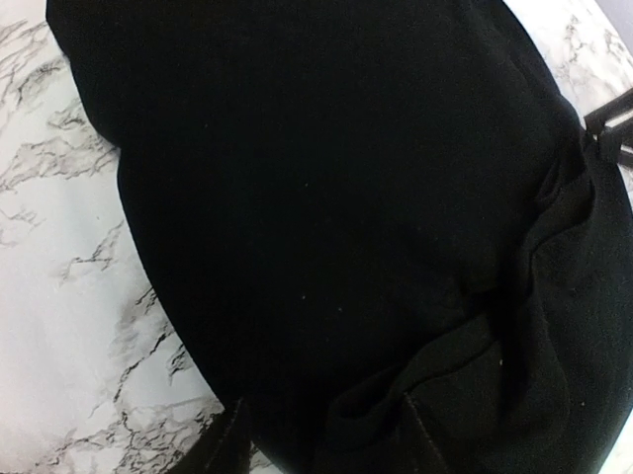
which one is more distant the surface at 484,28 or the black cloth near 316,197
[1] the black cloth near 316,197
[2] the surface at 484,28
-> [2] the surface at 484,28
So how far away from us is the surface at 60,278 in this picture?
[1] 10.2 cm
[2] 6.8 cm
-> [1] 10.2 cm
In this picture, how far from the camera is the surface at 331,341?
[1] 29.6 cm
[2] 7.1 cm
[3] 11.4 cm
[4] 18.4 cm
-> [3] 11.4 cm
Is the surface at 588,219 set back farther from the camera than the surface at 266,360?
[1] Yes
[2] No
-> [1] Yes
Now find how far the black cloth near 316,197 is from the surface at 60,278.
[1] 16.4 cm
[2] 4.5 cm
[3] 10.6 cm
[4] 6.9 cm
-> [3] 10.6 cm
